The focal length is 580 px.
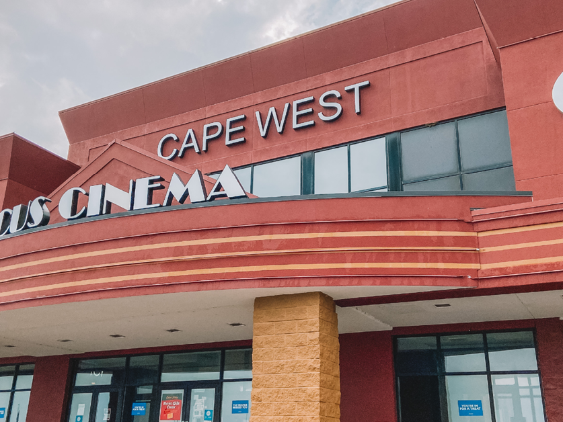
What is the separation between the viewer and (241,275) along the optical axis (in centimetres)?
1079

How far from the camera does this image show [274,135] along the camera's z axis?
17985mm

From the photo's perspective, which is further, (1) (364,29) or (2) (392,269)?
(1) (364,29)

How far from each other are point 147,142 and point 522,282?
14.2m

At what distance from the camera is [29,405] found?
19101 millimetres

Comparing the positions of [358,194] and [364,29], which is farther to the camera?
[364,29]

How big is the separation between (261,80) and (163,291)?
946 cm

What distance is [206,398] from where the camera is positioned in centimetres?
1651

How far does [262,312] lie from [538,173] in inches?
248

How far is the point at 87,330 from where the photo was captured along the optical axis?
49.5 feet

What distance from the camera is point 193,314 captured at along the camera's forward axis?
13.1m

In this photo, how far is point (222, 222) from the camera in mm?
11201

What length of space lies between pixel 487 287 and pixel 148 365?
11.4m

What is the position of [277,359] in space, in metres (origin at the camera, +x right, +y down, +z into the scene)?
(-0.08, 2.78, 10.91)

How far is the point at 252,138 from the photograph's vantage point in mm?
18357

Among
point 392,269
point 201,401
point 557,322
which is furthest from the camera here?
point 201,401

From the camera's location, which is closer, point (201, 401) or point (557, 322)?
point (557, 322)

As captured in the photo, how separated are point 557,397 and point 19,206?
41.7 ft

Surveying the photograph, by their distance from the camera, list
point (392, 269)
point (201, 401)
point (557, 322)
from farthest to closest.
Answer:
point (201, 401), point (557, 322), point (392, 269)

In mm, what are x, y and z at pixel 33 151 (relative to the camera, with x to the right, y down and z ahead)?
(-8917, -2145, 20758)

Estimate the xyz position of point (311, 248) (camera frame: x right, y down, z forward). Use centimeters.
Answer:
(54, 69, 1063)

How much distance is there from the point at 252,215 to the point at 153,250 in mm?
2120

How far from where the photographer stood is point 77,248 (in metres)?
12.2
